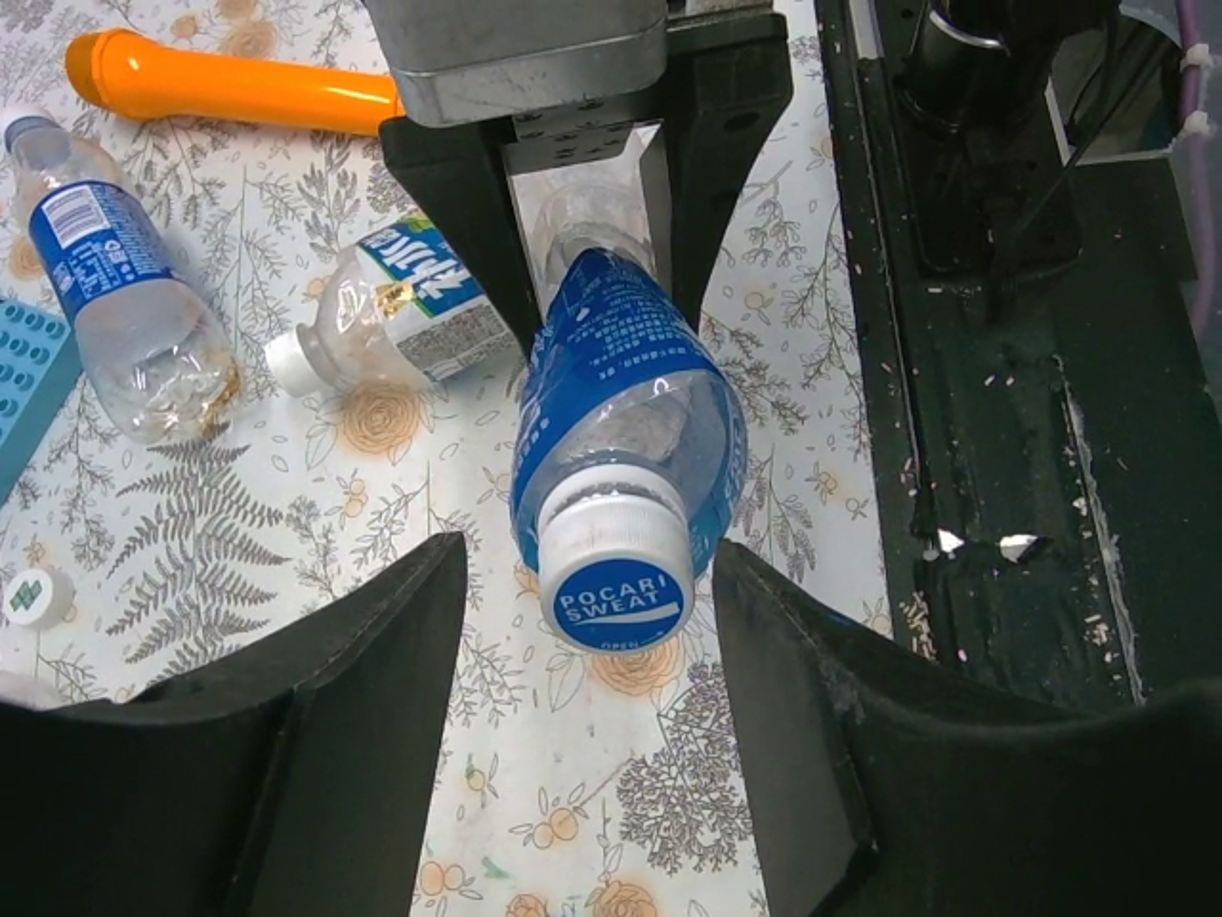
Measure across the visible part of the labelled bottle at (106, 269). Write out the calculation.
Actual size ≈ 5.5 cm
Edge pixels: (57, 295), (161, 242)
Size in the image = √((161 - 57)² + (295 - 242)²) = 117 px
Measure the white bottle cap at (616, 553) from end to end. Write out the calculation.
Actual size ≈ 3.6 cm
Edge pixels: (616, 465), (616, 652)
Size in the image = 652 - 465 = 187 px
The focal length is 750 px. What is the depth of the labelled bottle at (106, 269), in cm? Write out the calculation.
Depth = focal length × actual size / size in the image = 750 × 5.5 / 117 = 35.3 cm
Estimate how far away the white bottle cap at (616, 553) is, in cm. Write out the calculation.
Depth = focal length × actual size / size in the image = 750 × 3.6 / 187 = 14.4 cm
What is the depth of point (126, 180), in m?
0.416
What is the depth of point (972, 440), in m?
0.329
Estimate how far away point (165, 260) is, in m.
0.382
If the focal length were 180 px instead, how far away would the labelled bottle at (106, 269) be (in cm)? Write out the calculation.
Depth = focal length × actual size / size in the image = 180 × 5.5 / 117 = 8.5 cm
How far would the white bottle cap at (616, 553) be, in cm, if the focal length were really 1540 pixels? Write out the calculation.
Depth = focal length × actual size / size in the image = 1540 × 3.6 / 187 = 29.6 cm
